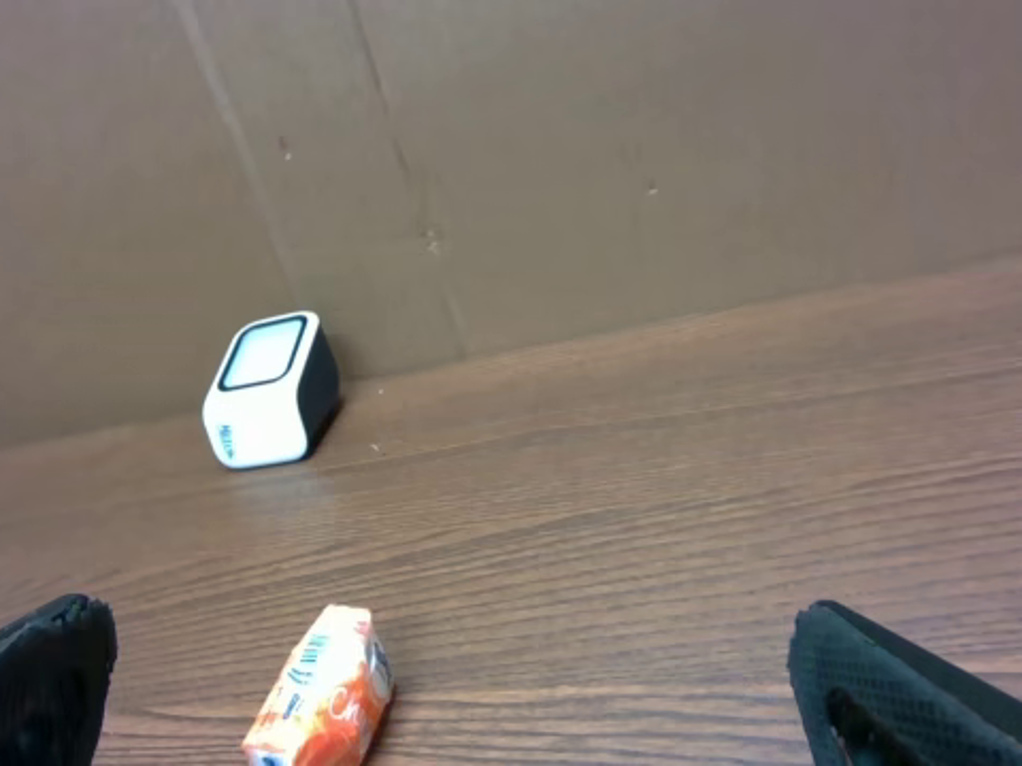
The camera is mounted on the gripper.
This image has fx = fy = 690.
I'm curious how wide the white barcode scanner is. Use inches. Number only.
Answer:
4.6
Say how far the white barcode scanner at (269, 407) is from the orange packet at (326, 703). Use inches. Number only.
Answer:
12.4
Please compare the white barcode scanner and the orange packet and say which is nearer to the camera.
Answer:
orange packet
